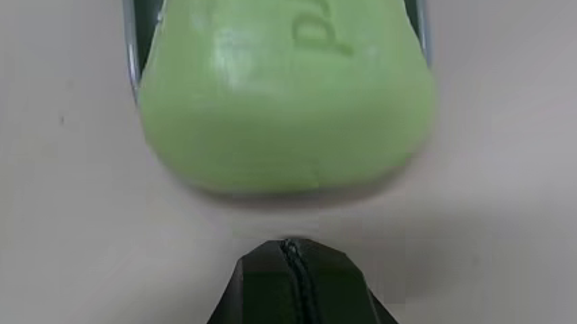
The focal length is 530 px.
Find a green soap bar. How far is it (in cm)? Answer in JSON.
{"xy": [288, 81], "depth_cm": 7.6}
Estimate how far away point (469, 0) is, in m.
0.097
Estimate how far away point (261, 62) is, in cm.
7.5
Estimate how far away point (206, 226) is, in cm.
10.0
